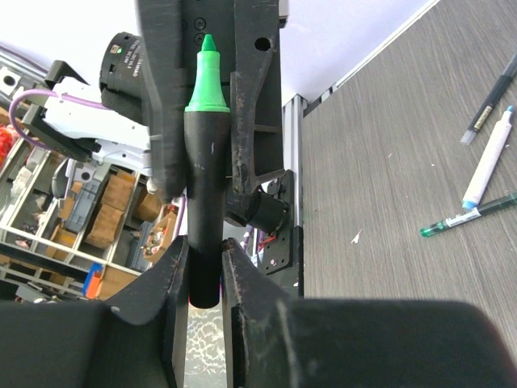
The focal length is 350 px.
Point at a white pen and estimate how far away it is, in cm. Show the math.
Position in the image: (502, 128)
Edge pixels: (467, 210), (512, 107)
Size in the image = sqrt((512 - 467)^2 + (210 - 107)^2) = 112 px
Real size ≈ 11.5 cm
Depth = focal length * real size / size in the image = 350 * 11.5 / 112 = 35.9 cm
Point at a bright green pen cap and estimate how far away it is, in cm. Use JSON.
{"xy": [207, 101], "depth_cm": 11.8}
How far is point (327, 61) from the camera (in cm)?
70.5
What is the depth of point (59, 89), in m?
0.420
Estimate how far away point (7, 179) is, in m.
3.835
